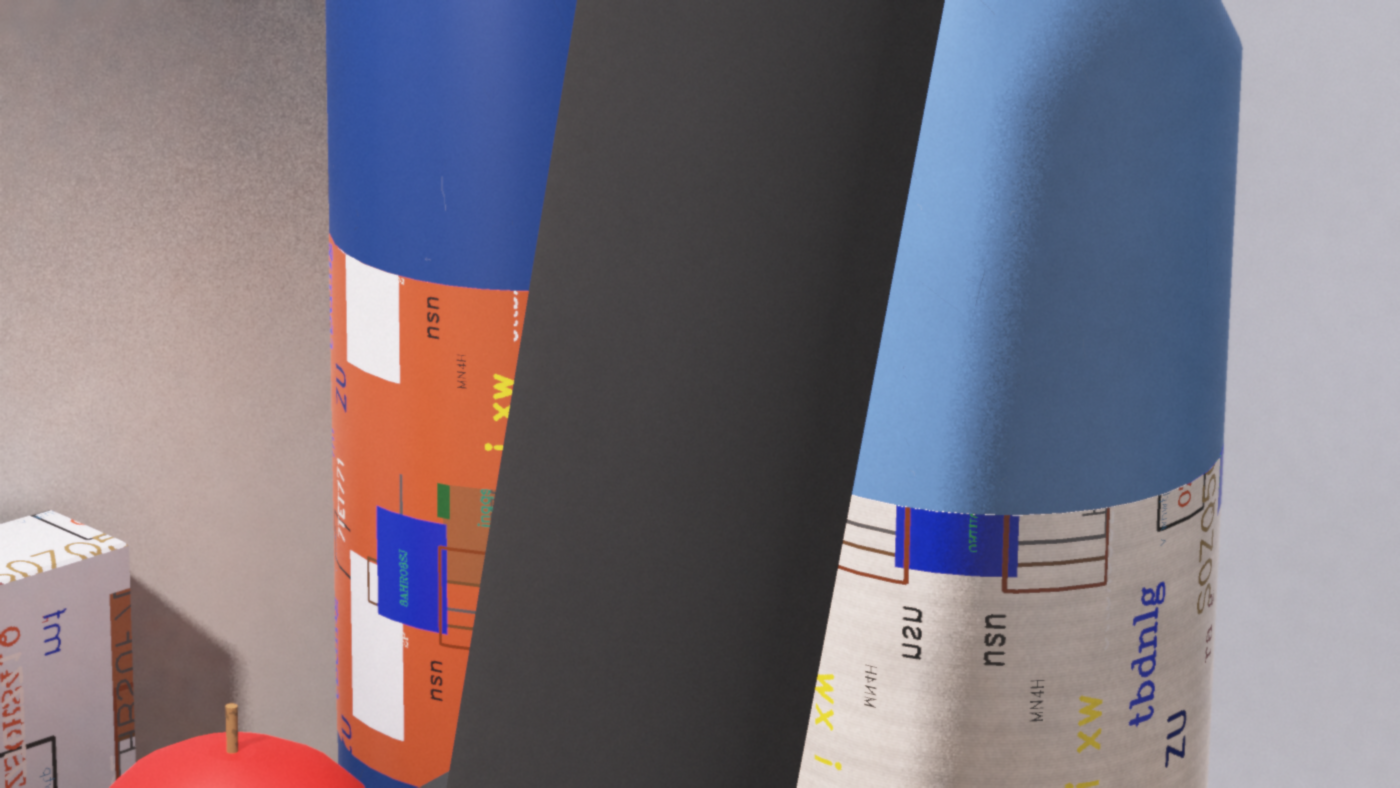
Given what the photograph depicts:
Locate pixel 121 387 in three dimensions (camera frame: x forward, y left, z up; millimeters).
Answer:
(1075, 128, 1)

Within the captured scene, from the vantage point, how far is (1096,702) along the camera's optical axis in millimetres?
901

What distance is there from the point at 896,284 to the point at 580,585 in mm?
141

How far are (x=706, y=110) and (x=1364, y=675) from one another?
2174 mm

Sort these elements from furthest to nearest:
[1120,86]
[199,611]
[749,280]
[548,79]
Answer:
[199,611]
[548,79]
[1120,86]
[749,280]

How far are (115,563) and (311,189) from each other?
0.096 metres

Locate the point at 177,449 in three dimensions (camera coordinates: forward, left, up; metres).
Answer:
(1.086, 0.117, -0.012)

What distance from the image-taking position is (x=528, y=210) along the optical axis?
0.998 metres

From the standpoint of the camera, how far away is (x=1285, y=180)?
12.470 feet

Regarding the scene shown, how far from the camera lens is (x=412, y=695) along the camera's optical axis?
104.2 centimetres

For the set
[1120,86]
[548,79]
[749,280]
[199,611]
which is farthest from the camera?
[199,611]

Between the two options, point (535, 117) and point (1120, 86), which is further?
point (535, 117)

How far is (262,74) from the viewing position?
1069 millimetres

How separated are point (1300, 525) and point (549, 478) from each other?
7.778 ft

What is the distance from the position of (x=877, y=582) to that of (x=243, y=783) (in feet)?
0.548

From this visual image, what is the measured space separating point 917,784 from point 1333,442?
2.364 metres

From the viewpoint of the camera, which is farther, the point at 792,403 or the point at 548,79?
the point at 548,79

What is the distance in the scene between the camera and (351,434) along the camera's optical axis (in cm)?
103.8

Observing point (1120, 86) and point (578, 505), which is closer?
point (578, 505)

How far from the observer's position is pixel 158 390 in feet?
3.542

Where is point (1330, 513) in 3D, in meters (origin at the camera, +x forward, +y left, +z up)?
(3.112, -0.403, -0.076)

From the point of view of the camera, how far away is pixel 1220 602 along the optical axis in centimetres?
296.6

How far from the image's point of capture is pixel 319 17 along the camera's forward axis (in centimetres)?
107.1
